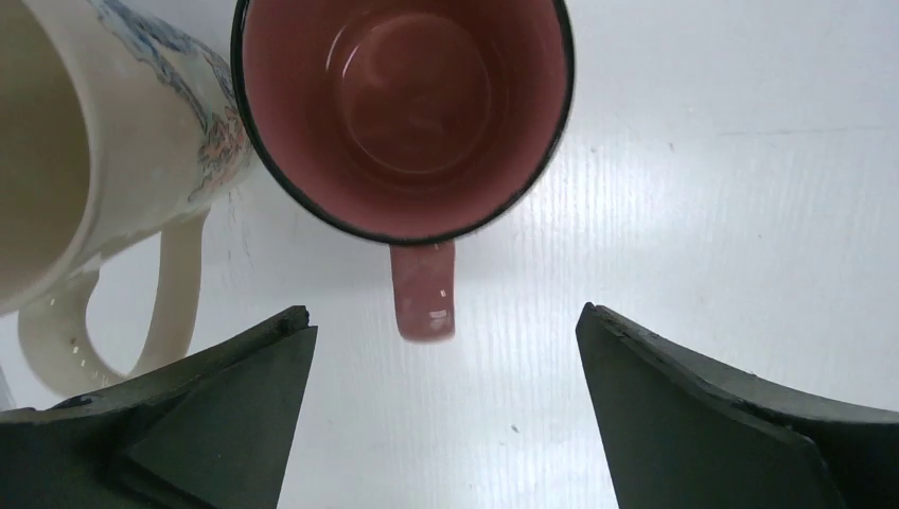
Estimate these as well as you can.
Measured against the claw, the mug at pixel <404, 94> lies left.
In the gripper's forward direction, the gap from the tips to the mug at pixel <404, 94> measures 0.12 m.
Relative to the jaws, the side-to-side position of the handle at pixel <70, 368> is 0.10 m left.
